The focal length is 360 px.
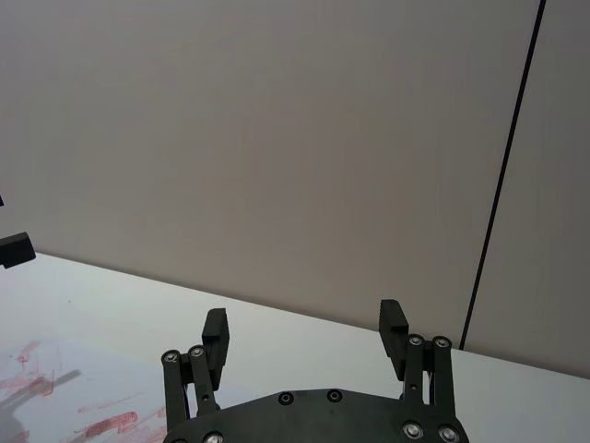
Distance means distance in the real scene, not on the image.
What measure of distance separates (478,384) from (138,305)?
0.422m

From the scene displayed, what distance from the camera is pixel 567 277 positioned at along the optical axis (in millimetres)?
403

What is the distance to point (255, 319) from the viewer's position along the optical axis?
464 millimetres

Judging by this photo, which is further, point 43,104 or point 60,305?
point 43,104

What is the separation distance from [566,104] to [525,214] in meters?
0.117

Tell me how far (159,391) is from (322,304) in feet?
0.735

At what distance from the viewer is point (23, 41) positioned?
484 mm

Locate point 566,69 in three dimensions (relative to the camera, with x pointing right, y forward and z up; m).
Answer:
(0.258, 0.343, 0.145)

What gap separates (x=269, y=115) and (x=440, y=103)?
19.4 cm

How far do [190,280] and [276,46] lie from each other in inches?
13.33

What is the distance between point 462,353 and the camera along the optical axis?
0.418m

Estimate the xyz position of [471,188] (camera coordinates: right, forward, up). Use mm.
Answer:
(196, 404, 37)

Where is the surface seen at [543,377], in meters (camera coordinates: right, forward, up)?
(0.276, 0.401, -0.175)

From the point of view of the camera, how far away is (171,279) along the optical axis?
0.542 metres

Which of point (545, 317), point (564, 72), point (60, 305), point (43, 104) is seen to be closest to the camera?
point (564, 72)

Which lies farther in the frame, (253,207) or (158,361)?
(253,207)

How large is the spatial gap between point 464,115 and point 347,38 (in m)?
0.151

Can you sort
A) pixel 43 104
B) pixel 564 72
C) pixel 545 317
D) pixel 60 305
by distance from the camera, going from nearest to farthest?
1. pixel 564 72
2. pixel 545 317
3. pixel 60 305
4. pixel 43 104

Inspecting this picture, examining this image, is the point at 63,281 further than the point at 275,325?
Yes

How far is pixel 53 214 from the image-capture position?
1.861 feet

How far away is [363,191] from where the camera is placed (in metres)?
0.435

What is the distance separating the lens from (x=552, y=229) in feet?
1.293

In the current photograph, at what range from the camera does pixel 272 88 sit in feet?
1.410
